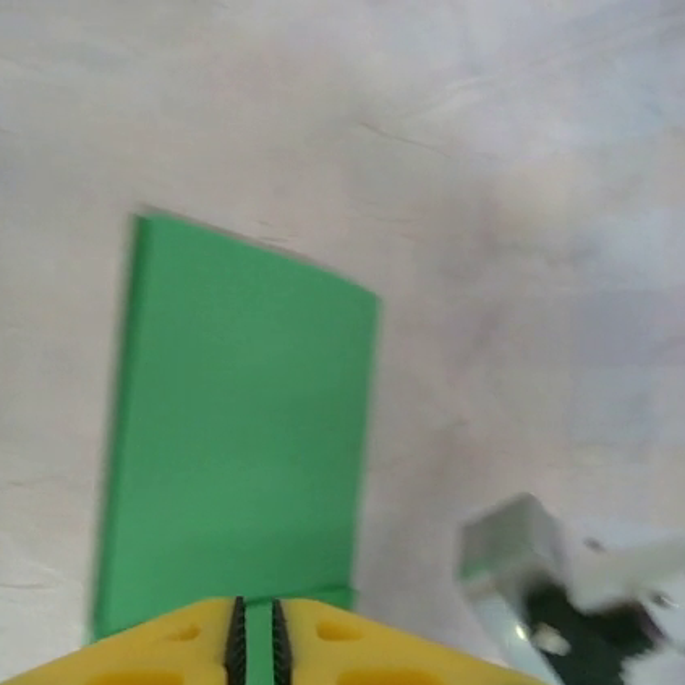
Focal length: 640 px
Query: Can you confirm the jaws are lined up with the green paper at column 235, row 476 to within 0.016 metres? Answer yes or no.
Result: no
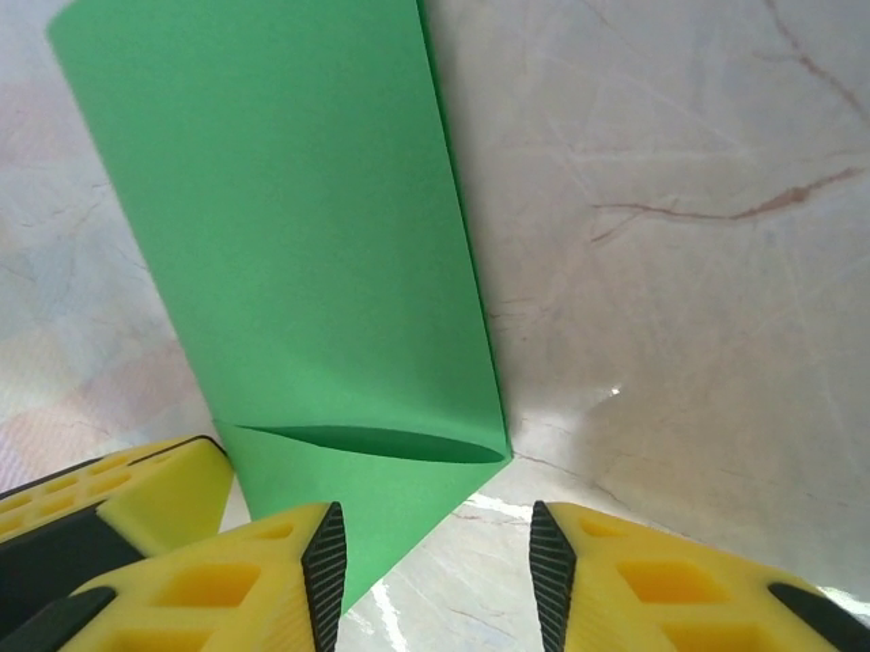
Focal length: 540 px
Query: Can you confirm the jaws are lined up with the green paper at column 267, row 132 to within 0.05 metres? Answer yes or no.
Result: no
